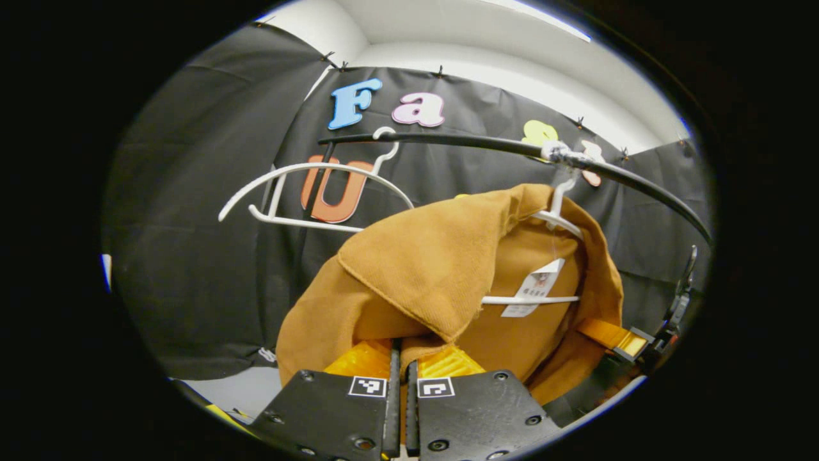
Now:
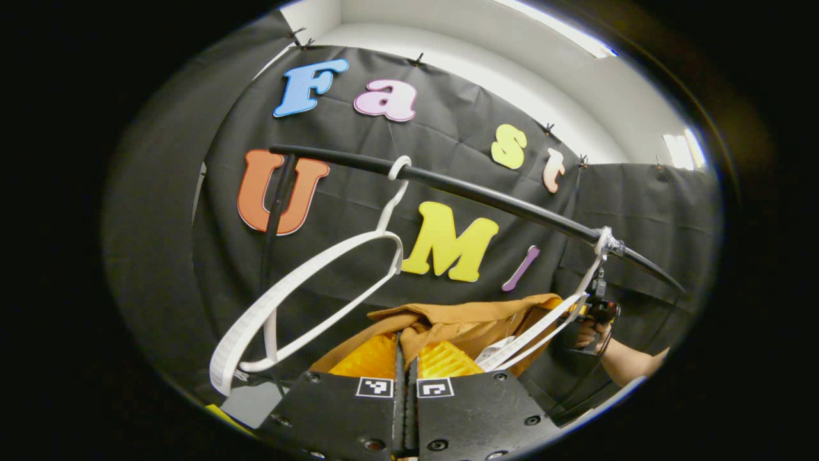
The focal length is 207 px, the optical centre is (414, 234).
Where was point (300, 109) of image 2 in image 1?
[349, 122]
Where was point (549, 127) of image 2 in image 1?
[579, 120]
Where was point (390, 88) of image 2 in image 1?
[420, 100]
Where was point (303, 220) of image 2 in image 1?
[354, 210]
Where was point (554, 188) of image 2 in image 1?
[596, 181]
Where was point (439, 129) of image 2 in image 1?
[469, 130]
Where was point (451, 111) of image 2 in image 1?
[477, 113]
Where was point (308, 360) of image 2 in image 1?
hidden
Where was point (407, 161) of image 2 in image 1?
[390, 130]
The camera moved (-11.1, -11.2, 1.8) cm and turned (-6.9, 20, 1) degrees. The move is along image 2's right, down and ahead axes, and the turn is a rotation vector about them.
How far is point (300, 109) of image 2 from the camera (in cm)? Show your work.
Match in image 1: (349, 122)
Lens distortion: too large to triangulate
Depth by eye ≈ 48.3 cm
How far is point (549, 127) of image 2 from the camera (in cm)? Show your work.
Match in image 1: (579, 120)
Lens distortion: too large to triangulate
Depth by eye ≈ 68.6 cm
